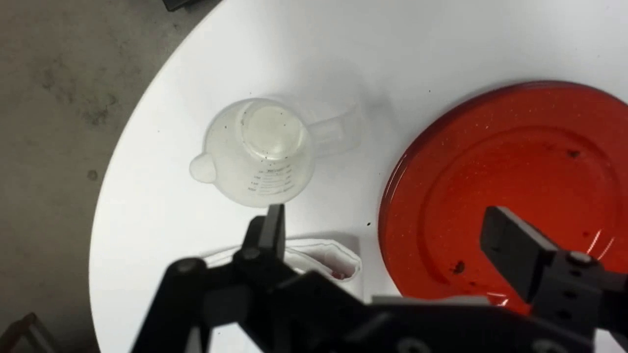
(1) Quick one: depth of the surface at (556, 180)?
Solution: About 0.338 meters.
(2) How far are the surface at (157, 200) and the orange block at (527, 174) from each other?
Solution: Not visible.
(3) Quick one: depth of the red plate at (525, 186)?
Solution: About 0.341 meters.
(4) the depth at the folded white cloth?
Solution: About 0.368 meters.
(5) Point to a white round table, then give the depth in meters.
Solution: (152, 220), 0.380 meters
(6) Is there a jar in view? True or false?
Solution: True.
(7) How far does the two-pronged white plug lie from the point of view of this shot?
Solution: No two-pronged white plug visible.
